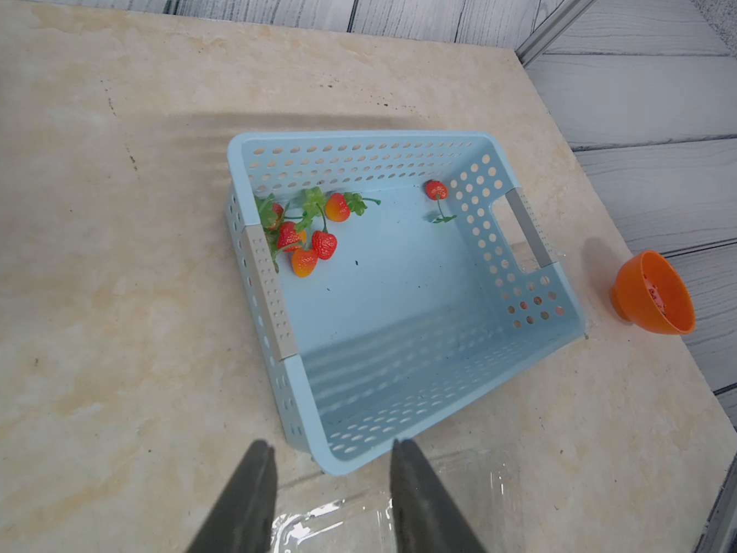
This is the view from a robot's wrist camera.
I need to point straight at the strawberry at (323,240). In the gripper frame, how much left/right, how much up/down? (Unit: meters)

0.004 m to the right, 0.060 m down.

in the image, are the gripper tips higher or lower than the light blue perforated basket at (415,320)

Lower.

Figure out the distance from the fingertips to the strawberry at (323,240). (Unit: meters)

About 0.229 m.

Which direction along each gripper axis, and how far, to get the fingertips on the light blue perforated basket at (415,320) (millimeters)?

92 mm to the right, 139 mm down, 219 mm forward.

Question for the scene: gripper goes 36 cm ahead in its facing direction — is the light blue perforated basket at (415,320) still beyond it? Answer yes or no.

No.

